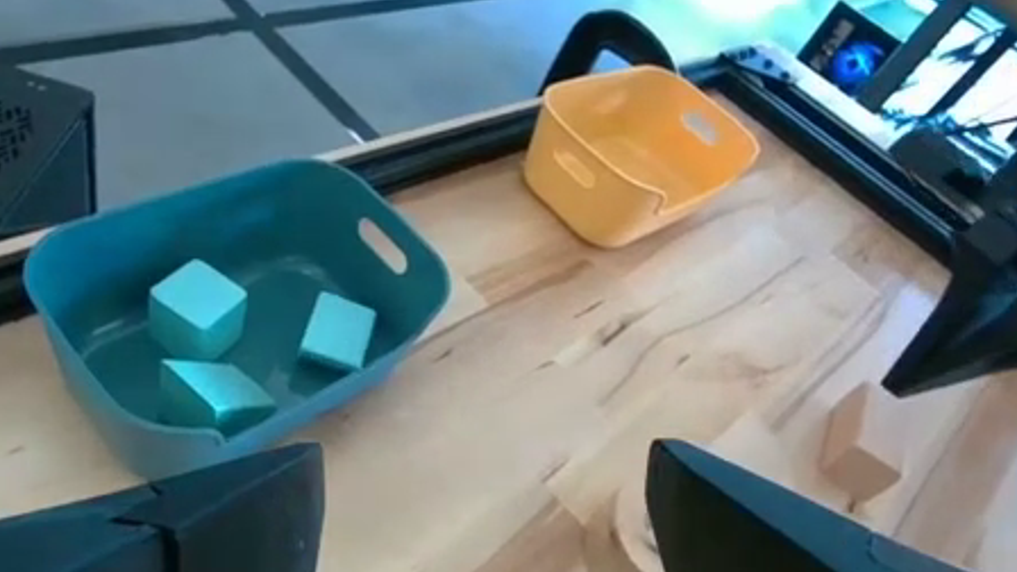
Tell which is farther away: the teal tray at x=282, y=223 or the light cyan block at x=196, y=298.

That's the teal tray.

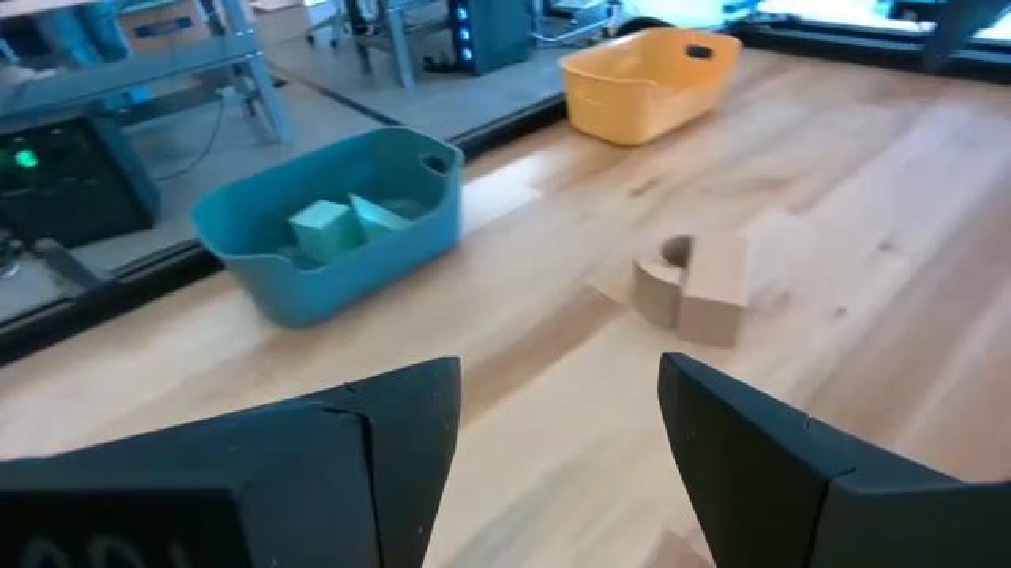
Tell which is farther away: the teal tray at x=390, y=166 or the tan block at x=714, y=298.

That's the teal tray.

